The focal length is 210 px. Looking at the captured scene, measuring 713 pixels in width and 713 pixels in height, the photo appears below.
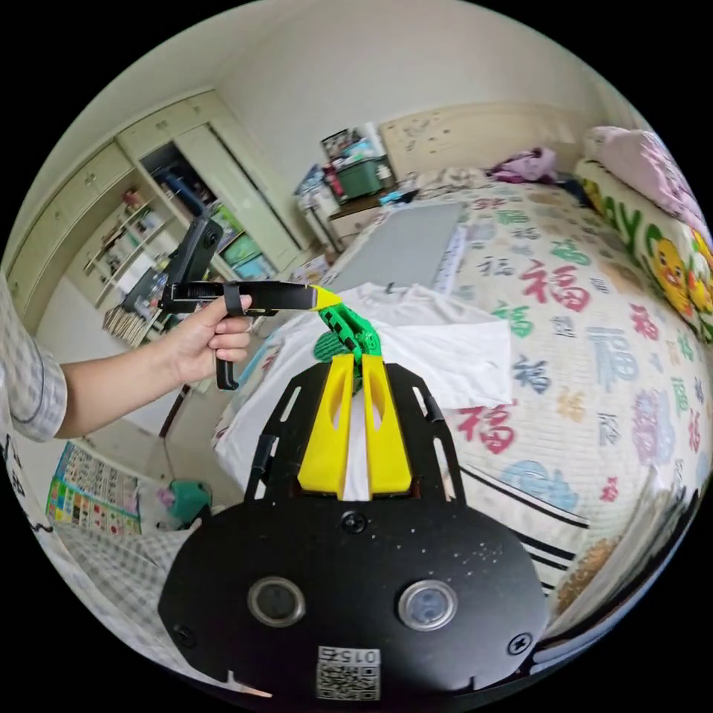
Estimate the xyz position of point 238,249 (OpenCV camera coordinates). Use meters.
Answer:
(-1.333, -1.266, 1.921)

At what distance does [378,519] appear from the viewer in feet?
0.148

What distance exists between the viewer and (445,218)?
0.820 m

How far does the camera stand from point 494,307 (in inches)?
17.94

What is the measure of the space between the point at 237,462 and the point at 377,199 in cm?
190.2

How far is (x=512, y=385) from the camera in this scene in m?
0.343

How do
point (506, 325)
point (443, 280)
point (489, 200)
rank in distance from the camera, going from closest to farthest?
point (506, 325) < point (443, 280) < point (489, 200)

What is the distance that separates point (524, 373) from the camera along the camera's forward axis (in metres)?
0.341

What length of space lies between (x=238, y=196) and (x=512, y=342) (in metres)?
2.680

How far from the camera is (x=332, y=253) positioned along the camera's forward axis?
205.2 centimetres

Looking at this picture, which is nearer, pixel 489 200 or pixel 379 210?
pixel 489 200

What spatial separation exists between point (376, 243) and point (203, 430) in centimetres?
252.9

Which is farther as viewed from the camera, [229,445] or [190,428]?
[190,428]

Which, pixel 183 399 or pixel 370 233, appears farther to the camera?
pixel 183 399

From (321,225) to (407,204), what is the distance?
1.029 meters

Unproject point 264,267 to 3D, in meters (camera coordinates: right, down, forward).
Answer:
(-1.123, -1.132, 2.213)

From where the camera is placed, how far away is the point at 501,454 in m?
0.291

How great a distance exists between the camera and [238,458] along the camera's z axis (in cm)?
50.2

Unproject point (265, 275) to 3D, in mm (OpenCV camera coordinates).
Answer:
(-1116, -1044, 2263)

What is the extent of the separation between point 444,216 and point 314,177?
141.6 centimetres

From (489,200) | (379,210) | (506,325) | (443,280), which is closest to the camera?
(506,325)

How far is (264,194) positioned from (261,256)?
75.2cm

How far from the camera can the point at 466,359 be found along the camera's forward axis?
1.382 ft
